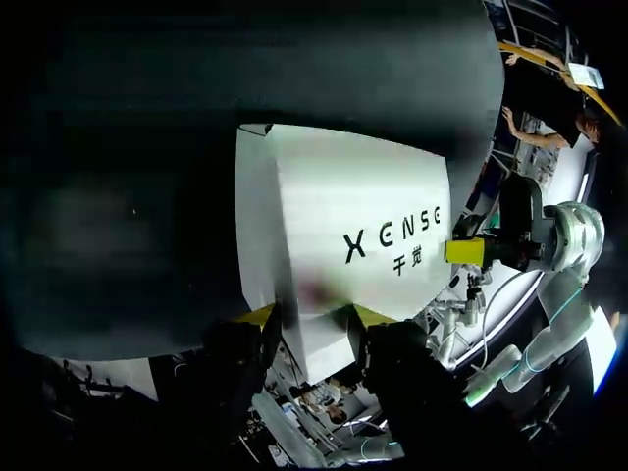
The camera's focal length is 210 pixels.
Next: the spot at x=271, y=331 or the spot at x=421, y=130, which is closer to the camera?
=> The closer one is the spot at x=271, y=331.
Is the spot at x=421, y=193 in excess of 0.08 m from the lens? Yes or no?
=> yes
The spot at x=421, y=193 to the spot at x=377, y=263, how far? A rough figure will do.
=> Straight line: 0.07 m.
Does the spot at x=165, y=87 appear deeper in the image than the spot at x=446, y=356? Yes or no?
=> no
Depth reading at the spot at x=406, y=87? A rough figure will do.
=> Somewhere near 0.15 m.
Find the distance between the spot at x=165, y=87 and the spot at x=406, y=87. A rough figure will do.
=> It's about 0.19 m.
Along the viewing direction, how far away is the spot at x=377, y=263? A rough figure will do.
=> Looks like 0.12 m.
